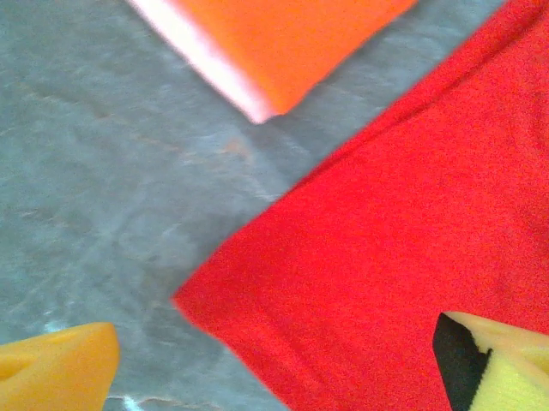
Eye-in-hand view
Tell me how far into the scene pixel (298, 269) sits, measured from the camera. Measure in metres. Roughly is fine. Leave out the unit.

0.18

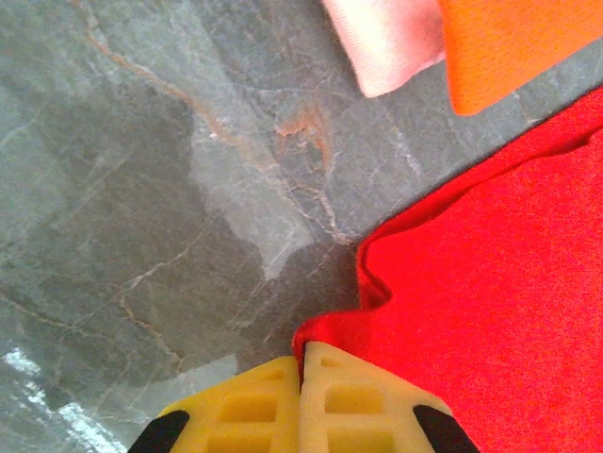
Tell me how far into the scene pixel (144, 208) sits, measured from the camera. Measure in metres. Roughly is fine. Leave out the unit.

0.09

